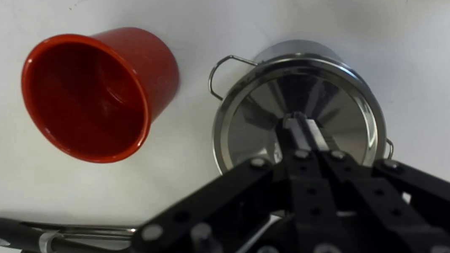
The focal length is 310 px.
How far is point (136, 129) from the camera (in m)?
0.25
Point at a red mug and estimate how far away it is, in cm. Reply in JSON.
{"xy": [96, 97], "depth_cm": 27.3}
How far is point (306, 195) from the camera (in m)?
0.10
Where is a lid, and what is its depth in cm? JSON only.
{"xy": [346, 123], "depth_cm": 18.1}
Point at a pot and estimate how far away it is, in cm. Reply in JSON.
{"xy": [297, 46], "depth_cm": 24.4}
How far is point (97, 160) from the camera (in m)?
0.22
